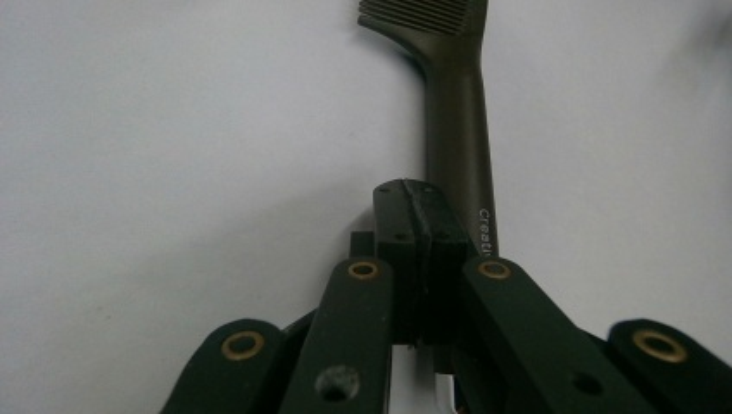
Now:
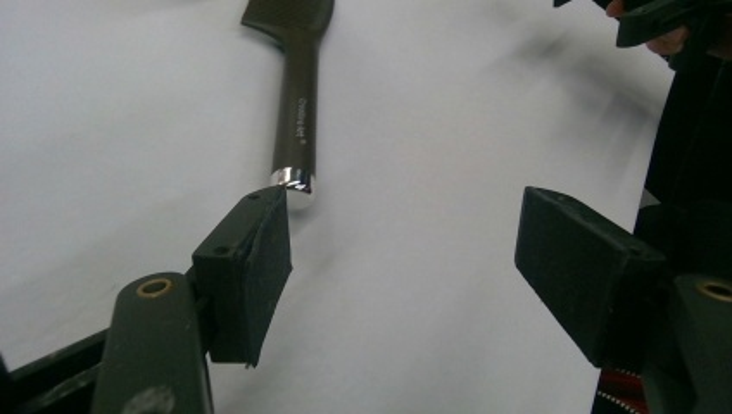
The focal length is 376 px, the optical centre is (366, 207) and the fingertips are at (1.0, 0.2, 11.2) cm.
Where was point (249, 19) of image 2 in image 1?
[369, 16]
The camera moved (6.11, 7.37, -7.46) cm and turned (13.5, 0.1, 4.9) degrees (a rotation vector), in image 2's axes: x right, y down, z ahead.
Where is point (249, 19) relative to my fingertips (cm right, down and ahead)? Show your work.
Same point in image 1: (369, 16)
Lens distortion: small
Corrected for the turn = (369, 16) rotated by (-13.5, -0.1, -4.9) degrees = (357, 118)
Shift in x = 357 − 249 = 108 px
Pixels from centre = 357 − 366 = -9 px
Depth = (focal length × move right − pixels from centre × move ahead) ÷ shift = (376 × 6.11 − (-9) × (-7.46)) ÷ 108 = (2297.36 − 67.14) ÷ 108 = 2230.22 ÷ 108 = 20.7 cm
Right of the camera = (x − centre x) × depth ÷ focal length = (249 − 366) × 20.7 ÷ 376 = -6.4 cm
Down from the camera = (y − centre y) × depth ÷ focal length = (19 − 207) × 20.7 ÷ 376 = -10.3 cm
From the fingertips = (right, down, depth) − fingertips = (-6.4, -10.3, 20.7) − (1.0, 0.2, 11.2) = (-7.4, -10.5, 9.5) cm
If I closed now, would that point be between the fingertips? no
